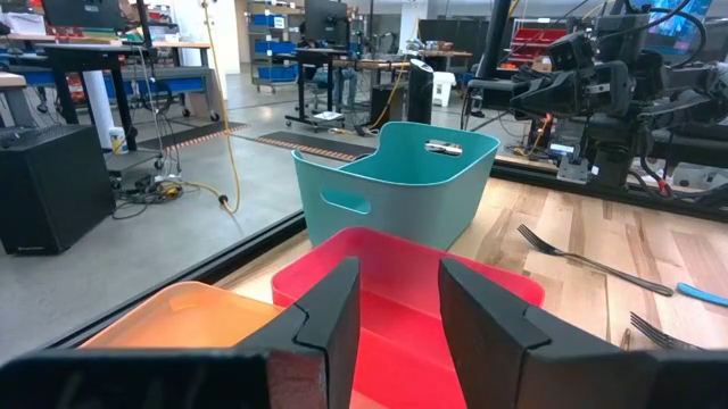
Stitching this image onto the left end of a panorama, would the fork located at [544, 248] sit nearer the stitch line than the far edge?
Yes.
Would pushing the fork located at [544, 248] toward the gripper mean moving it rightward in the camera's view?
No.
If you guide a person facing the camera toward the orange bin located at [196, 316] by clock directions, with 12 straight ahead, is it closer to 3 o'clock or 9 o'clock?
3 o'clock.
